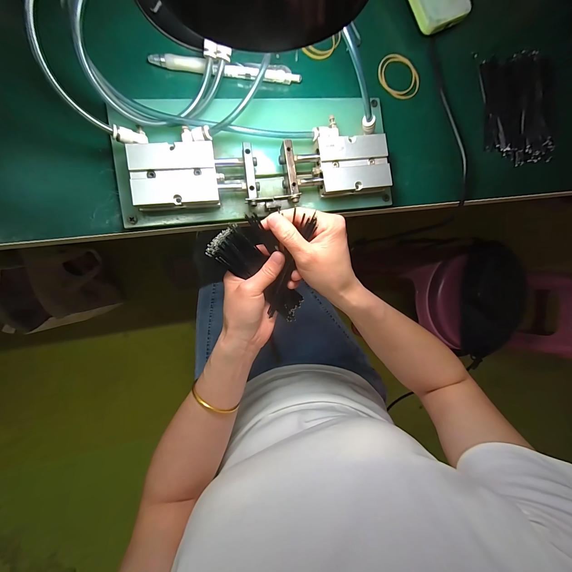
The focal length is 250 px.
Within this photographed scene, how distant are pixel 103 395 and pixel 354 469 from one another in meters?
1.333

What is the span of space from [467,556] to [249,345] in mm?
213

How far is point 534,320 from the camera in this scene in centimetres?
116.0

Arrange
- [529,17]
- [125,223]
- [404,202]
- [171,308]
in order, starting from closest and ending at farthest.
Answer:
[125,223]
[404,202]
[529,17]
[171,308]

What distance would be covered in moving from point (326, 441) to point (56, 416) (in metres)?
1.337

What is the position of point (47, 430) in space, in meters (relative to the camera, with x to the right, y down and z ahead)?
(-0.958, 0.582, 1.026)

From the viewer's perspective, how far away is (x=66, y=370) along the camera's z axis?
1.094 m

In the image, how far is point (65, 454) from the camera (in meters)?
1.033

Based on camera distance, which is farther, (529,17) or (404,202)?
(529,17)

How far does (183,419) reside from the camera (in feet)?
0.918

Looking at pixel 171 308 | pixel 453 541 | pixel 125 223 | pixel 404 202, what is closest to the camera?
pixel 453 541

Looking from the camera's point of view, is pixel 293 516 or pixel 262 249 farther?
pixel 262 249

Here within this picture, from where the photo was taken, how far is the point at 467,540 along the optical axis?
0.155 m

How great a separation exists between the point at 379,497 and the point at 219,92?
1.269 feet

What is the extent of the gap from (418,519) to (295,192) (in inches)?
10.73

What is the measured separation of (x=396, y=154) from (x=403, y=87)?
3.11 inches

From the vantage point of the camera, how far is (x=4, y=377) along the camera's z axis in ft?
3.208

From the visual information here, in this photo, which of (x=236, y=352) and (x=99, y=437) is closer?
(x=236, y=352)

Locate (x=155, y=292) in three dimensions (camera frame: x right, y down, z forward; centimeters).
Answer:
(-47.7, 2.2, 92.8)

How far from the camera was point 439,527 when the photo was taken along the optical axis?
164 millimetres

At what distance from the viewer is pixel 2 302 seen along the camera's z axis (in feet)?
2.173

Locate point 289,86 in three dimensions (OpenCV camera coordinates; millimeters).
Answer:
(4, -217, 277)

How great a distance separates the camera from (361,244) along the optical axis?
66.3cm
